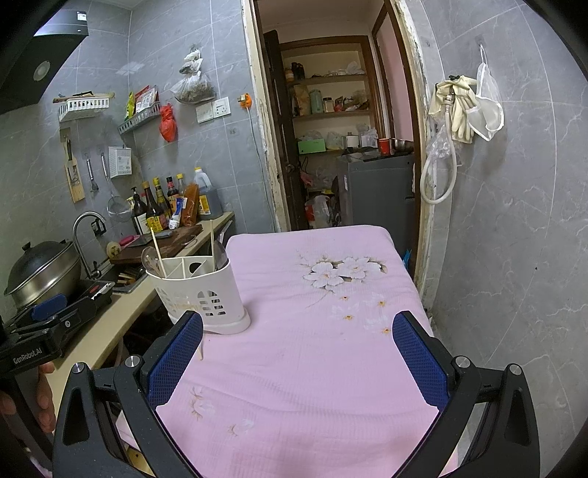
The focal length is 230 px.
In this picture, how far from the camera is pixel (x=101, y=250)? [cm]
76.0 cm.
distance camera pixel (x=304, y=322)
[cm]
37.6 cm.
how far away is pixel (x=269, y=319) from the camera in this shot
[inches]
15.7 in.
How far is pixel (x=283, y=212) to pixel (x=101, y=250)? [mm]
910 mm.
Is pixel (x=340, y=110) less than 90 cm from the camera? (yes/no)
No.
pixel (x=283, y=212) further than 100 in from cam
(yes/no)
No.
